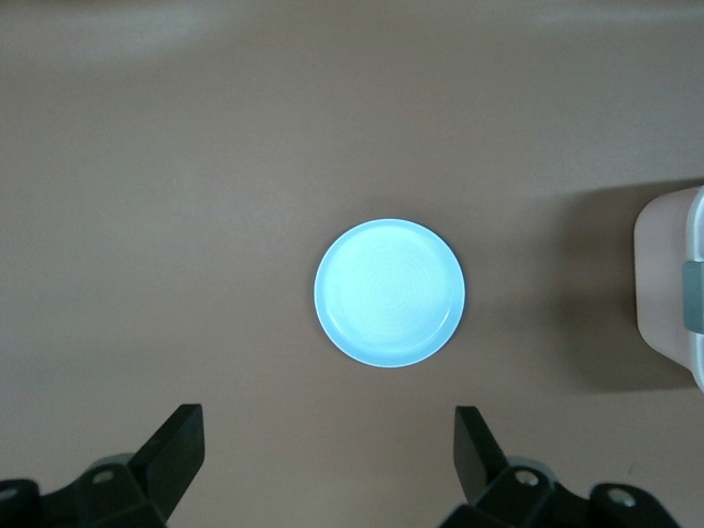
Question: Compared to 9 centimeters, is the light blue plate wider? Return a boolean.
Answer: True

